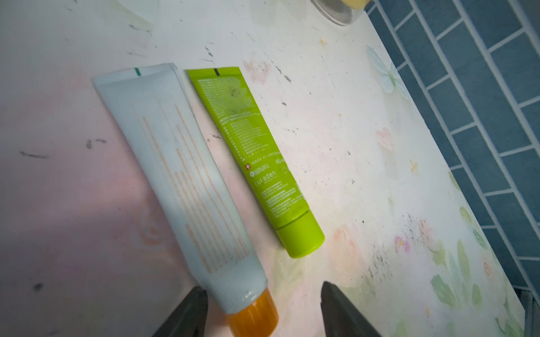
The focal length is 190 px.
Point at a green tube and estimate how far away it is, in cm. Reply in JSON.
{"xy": [254, 163], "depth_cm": 13.6}
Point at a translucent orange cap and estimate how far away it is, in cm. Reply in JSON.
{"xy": [252, 314], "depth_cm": 9.8}
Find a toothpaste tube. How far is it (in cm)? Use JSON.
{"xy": [186, 181], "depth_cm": 11.2}
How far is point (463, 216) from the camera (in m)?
0.324
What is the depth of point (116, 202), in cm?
10.4
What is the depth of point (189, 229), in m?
0.105
